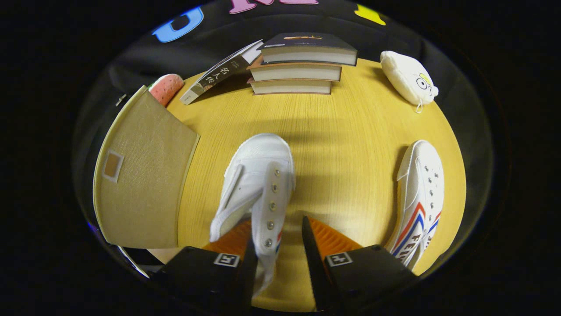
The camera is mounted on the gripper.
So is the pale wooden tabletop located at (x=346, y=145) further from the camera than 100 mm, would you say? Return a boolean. true
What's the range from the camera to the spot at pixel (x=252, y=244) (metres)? About 0.092 m.
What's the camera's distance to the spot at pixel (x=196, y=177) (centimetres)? Approximately 23.9 cm.
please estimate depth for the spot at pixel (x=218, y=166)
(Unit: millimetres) Maybe 238 mm.
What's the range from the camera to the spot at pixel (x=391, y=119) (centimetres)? 21.8 cm.
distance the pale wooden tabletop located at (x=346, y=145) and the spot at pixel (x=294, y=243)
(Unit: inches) That's roughly 7.3 in.
